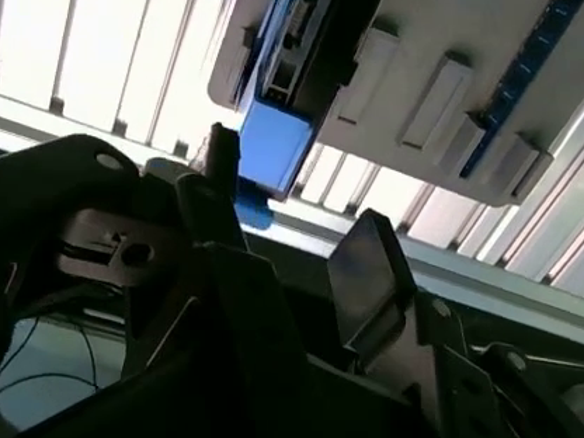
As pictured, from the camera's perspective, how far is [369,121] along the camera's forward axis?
1.099 feet

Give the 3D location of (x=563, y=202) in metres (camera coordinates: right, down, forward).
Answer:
(0.179, -0.010, 0.378)

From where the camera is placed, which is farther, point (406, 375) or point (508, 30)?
point (508, 30)

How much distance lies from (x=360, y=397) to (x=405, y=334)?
0.030 m

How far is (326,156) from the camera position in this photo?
1.165ft

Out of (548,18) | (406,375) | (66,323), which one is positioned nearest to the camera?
(406,375)

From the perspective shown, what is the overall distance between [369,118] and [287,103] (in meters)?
0.165

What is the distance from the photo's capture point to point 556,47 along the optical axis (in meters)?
0.315

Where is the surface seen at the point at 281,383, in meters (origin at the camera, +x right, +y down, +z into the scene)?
(-0.001, 0.022, 0.073)

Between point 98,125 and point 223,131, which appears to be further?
point 98,125

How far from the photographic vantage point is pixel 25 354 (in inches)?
53.12

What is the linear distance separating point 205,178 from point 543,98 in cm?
27.7

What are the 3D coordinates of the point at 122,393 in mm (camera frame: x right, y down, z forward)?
(-22, 22, 69)

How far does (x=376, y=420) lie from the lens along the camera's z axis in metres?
0.084

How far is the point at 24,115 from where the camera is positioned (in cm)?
33.6

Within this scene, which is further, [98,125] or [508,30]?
[98,125]

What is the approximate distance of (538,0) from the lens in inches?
12.08

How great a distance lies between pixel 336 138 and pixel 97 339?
3.786 feet

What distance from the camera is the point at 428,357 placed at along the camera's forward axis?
9.9 centimetres

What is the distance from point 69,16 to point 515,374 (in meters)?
0.296

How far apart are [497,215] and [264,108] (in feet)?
0.835

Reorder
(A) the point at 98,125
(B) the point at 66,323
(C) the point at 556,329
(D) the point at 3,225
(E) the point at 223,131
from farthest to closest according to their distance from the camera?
(B) the point at 66,323 > (C) the point at 556,329 > (A) the point at 98,125 > (E) the point at 223,131 > (D) the point at 3,225

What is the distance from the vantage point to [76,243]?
3.83 inches
